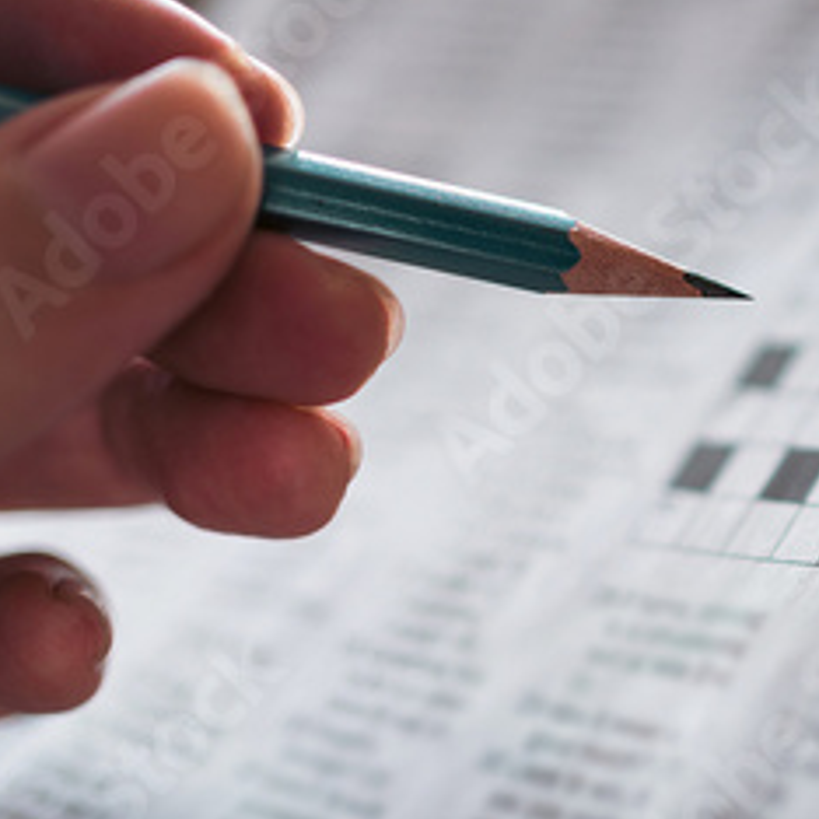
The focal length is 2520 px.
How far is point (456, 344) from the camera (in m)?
0.38
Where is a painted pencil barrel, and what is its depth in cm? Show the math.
Pixel: (418, 222)
Endpoints: (264, 187), (579, 257)
Size in the image = sqrt((579 - 264)**2 + (257 - 187)**2) = 323 px
Real size ~ 3.6 cm
Depth = focal length * real size / size in the image = 2520 * 3.6 / 323 = 28.1 cm
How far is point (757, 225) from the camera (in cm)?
36.5
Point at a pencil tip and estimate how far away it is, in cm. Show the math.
Pixel: (631, 271)
Endpoints: (582, 260), (747, 295)
Size in the image = sqrt((747 - 582)**2 + (295 - 260)**2) = 169 px
Real size ~ 1.9 cm
Depth = focal length * real size / size in the image = 2520 * 1.9 / 169 = 28.3 cm
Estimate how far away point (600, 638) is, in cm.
30.9
